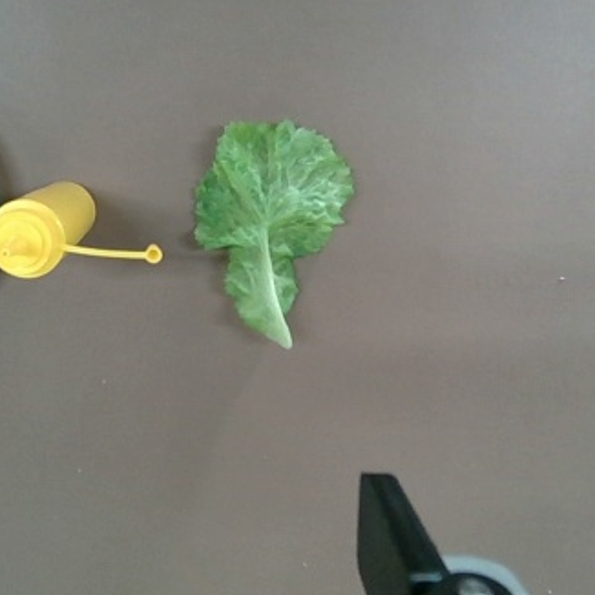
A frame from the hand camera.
What's the approach distance from the fingertips to the lettuce leaf?

38.3 cm.

What's the approach distance from the fingertips to the yellow squeeze bottle?

25.6 cm.

Which way must you shift to be aligned with the lettuce leaf: left or right?

Right.

Does the yellow squeeze bottle sit on the left-hand side of the gripper in this picture? Reply YES or NO.

YES.

